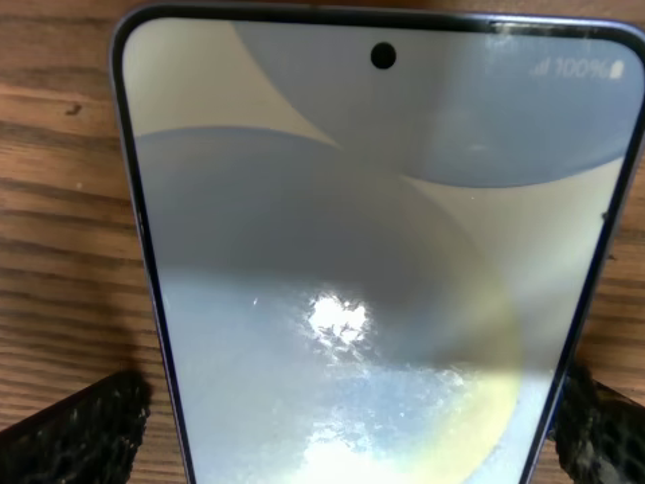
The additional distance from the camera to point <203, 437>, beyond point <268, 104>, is 33 mm.
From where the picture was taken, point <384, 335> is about 83 mm away.
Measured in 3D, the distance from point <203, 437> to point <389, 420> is 42 mm.
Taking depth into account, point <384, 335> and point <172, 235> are 43 mm apart.
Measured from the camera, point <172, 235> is 79 mm away.
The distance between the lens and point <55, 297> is 91 mm.
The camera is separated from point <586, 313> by 80 mm.
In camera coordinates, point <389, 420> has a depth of 92 mm.
